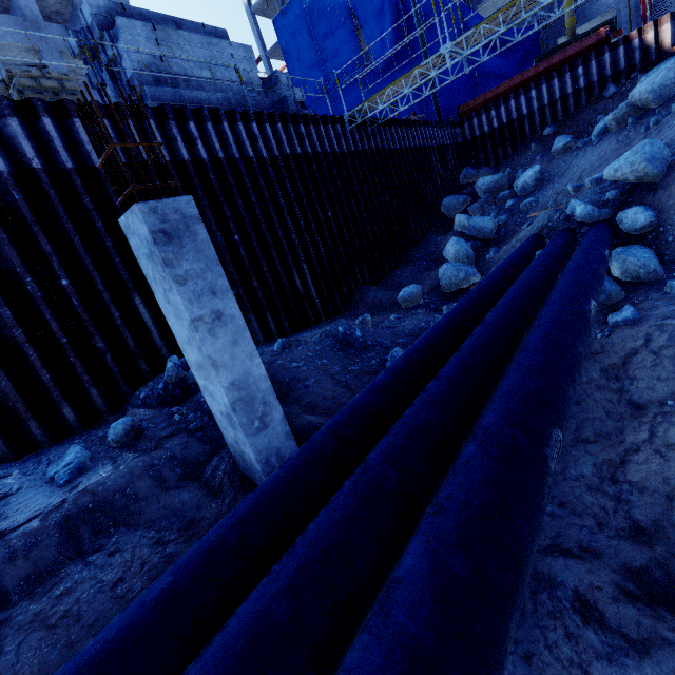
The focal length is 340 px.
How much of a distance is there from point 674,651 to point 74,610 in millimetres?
5542

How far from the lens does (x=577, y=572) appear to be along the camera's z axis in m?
3.45

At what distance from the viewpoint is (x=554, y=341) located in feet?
12.9

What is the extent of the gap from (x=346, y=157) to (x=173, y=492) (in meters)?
12.3

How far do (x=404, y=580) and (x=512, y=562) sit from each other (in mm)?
646

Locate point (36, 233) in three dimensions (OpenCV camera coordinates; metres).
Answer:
(-5.47, -1.89, 6.13)

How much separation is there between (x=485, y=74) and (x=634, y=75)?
1083 centimetres

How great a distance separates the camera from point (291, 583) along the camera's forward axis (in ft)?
6.91

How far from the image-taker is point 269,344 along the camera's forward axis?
29.9 ft

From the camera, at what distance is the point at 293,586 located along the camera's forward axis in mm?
2088

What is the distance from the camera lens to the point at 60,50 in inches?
1019

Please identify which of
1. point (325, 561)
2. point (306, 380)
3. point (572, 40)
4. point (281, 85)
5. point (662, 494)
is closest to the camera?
point (325, 561)

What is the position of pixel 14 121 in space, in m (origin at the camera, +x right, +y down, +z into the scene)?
(-5.74, -3.83, 6.00)

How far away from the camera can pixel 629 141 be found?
11.8 meters

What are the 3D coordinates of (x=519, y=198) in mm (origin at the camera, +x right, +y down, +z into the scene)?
(8292, -6321, 15383)

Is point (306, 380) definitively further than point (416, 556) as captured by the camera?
Yes

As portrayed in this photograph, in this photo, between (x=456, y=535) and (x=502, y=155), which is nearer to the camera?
(x=456, y=535)

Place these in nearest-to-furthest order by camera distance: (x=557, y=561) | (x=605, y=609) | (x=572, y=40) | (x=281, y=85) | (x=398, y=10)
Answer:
1. (x=605, y=609)
2. (x=557, y=561)
3. (x=281, y=85)
4. (x=572, y=40)
5. (x=398, y=10)

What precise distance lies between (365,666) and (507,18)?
1406 cm

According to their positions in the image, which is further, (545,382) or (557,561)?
(557,561)

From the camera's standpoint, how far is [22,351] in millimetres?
5941

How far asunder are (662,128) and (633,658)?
1444 cm

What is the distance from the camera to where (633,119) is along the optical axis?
12.2 meters
